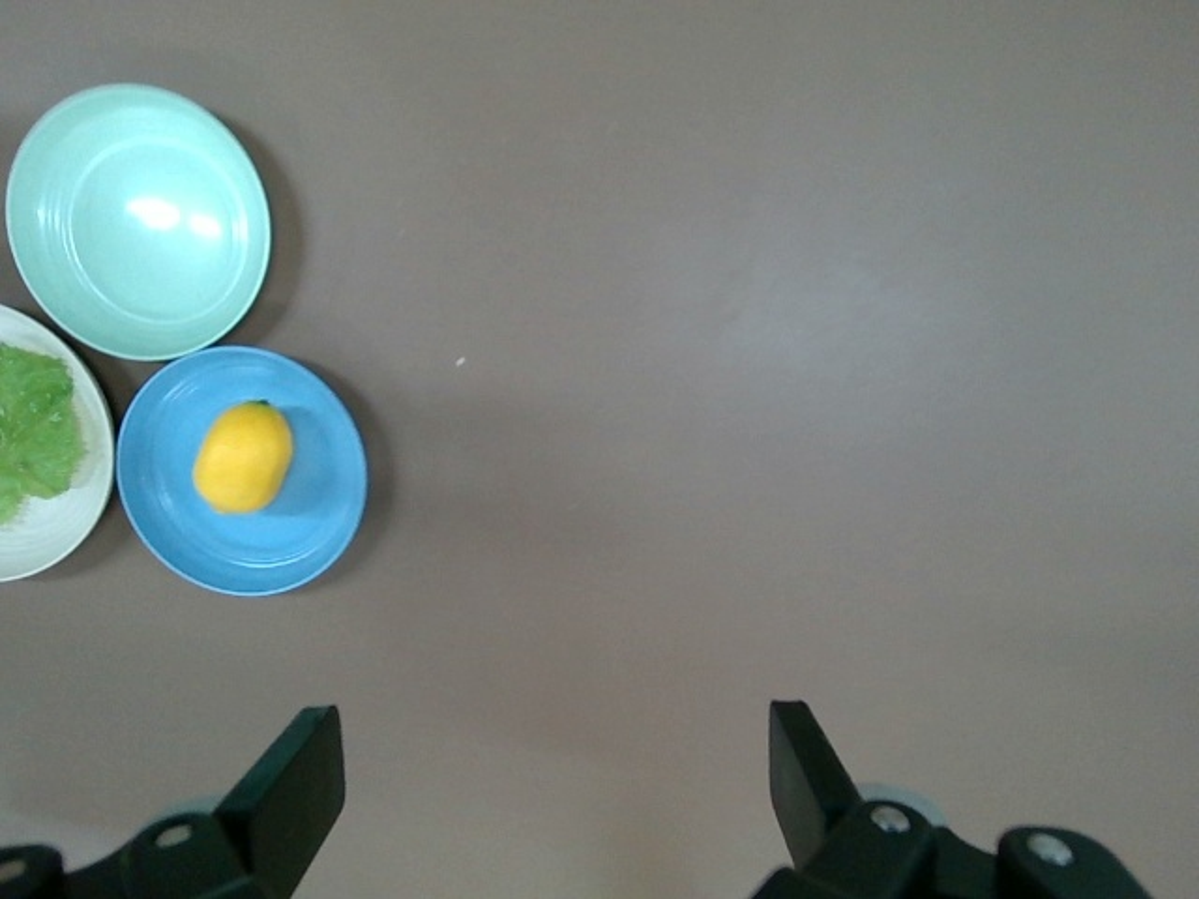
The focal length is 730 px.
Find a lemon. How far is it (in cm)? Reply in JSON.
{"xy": [244, 459], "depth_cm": 52.3}
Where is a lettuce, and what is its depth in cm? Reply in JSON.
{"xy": [36, 431], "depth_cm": 56.8}
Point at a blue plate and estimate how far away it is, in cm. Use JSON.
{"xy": [326, 508], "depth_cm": 58.2}
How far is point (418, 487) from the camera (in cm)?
58.6
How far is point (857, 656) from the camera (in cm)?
59.4
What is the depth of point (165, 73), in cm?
54.6
